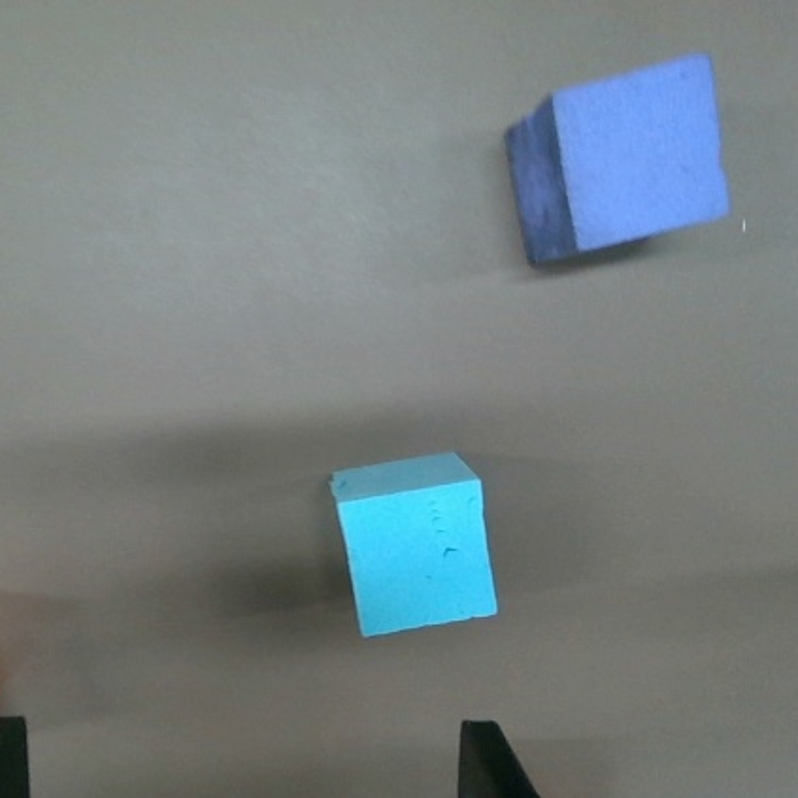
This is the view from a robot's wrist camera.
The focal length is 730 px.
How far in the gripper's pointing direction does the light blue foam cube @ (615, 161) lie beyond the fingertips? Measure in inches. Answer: 4.8
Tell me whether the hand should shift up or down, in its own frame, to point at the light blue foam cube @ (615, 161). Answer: up
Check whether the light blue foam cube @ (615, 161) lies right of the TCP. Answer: yes
